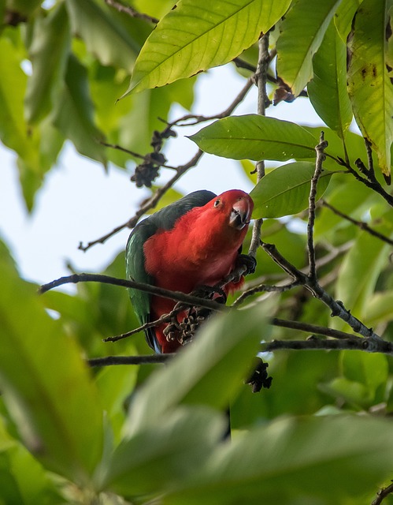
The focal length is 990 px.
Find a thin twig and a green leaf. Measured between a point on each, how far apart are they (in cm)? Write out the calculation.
Thin twig: at (261, 111), depth ~ 116.4 cm
Green leaf: at (203, 368), depth ~ 73.2 cm
Offset across the image ~ 26.2 cm
Depth offset = 116.4 - 73.2 = 43.2 cm
Straight-line distance = sqrt(offset across the image**2 + depth offset**2) = sqrt(26.2**2 + 43.2**2) = 50.5 cm
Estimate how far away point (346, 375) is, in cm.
136.5
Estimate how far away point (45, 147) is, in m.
1.647
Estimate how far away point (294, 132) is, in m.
1.058
